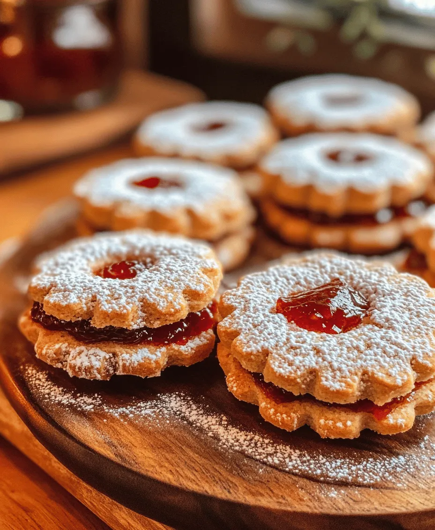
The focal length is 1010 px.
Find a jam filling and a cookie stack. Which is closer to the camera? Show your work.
Jam filling: pixel (130, 334), depth: about 30.0 cm
Cookie stack: pixel (169, 203), depth: about 38.1 cm
Depths: 30.0 < 38.1
Closer to the camera: jam filling
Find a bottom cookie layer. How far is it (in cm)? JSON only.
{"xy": [112, 352], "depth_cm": 29.8}
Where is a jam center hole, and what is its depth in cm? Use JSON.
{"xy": [326, 308], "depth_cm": 29.0}
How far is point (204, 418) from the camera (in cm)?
29.1
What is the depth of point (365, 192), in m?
0.385
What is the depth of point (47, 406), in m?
0.295
